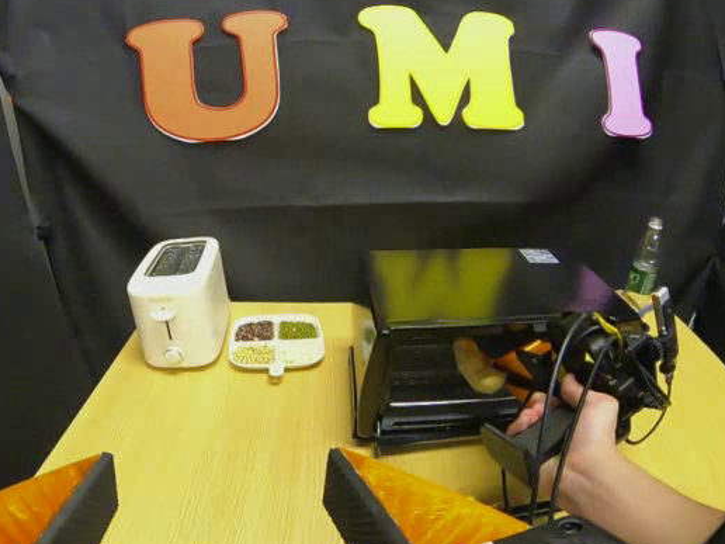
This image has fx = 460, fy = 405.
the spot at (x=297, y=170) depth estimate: 82 centimeters
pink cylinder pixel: not in the image
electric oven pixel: (x=460, y=324)
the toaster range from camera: 56 centimeters
